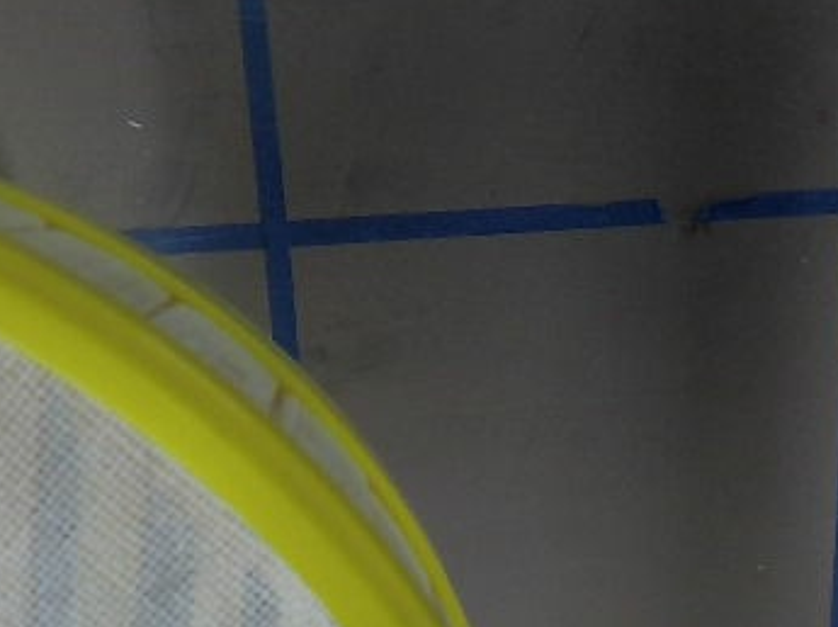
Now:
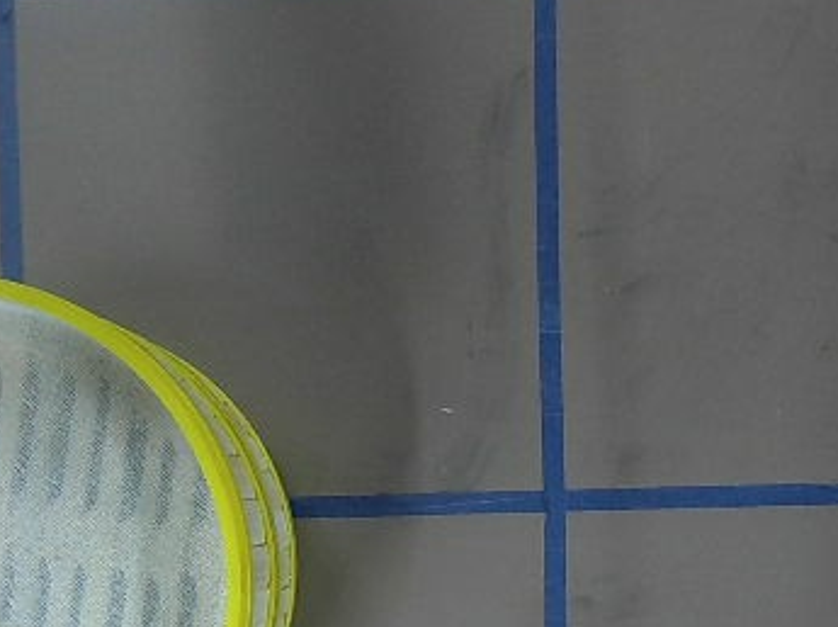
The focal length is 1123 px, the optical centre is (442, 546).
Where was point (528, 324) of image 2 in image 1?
[225, 10]
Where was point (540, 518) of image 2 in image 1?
[260, 256]
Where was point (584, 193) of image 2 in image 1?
out of view
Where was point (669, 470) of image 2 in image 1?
[407, 192]
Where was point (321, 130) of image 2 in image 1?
out of view
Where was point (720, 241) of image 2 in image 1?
out of view
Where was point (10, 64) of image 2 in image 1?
out of view
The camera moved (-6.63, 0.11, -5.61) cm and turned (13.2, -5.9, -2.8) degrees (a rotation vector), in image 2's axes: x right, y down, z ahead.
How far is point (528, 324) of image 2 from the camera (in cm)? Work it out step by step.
Match in image 1: (225, 10)
Lens distortion: small
Without the rotation = (225, 10) rotated by (-13.2, 5.9, 2.8) degrees = (373, 299)
Parallax in x = 373 - 528 = -155 px
Pixels from centre = 373 - 442 = -69 px
Depth = (focal length · move right - pixels from centre · move ahead) / parallax = (1123 · (-6.63) - (-69) · (-5.61)) / (-155) = (-7445.49 - 387.09) / (-155) = -7832.58 / (-155) = 50.5 cm
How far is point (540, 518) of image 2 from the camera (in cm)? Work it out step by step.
Match in image 1: (260, 256)
Lens distortion: small
Without the rotation = (260, 256) rotated by (-13.2, 5.9, 2.8) degrees = (389, 517)
Parallax in x = 389 - 540 = -151 px
Pixels from centre = 389 - 442 = -53 px
Depth = (focal length · move right - pixels from centre · move ahead) / parallax = (1123 · (-6.63) - (-53) · (-5.61)) / (-151) = (-7445.49 - 297.33) / (-151) = -7742.82 / (-151) = 51.3 cm
